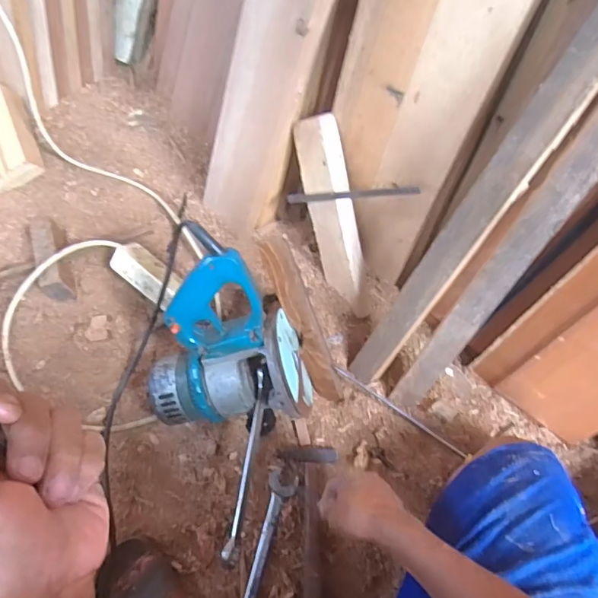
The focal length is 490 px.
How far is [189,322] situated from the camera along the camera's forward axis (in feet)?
2.179

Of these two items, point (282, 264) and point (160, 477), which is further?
point (160, 477)

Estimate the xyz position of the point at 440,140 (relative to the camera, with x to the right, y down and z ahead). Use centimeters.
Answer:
(19.3, -21.7, 67.4)

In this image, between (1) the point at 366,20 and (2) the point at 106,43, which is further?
(2) the point at 106,43

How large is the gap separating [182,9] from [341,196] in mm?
538

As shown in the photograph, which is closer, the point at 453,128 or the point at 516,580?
the point at 516,580

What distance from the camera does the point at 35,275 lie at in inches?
31.65

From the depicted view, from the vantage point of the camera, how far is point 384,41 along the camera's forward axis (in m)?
0.642

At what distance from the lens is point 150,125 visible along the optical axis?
106.7 centimetres

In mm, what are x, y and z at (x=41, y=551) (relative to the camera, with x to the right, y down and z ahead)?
(-125, 122, 239)

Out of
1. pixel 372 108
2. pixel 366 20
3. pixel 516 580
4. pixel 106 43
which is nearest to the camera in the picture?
pixel 516 580

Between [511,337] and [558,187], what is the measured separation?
0.255 meters

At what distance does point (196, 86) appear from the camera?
39.40 inches

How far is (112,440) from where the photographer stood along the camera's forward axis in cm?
76.3

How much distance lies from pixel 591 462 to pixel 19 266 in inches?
39.36

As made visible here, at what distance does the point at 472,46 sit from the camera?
0.585 meters

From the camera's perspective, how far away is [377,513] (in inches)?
20.82

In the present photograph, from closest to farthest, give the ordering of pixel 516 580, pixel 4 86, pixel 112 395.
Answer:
1. pixel 516 580
2. pixel 112 395
3. pixel 4 86

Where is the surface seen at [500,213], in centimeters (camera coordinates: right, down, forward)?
(23.8, -10.1, 58.3)

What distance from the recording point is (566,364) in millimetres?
665

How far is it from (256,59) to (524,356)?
56.4 cm

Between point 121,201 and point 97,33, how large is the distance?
42.5cm

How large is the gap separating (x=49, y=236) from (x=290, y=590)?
68.0 centimetres
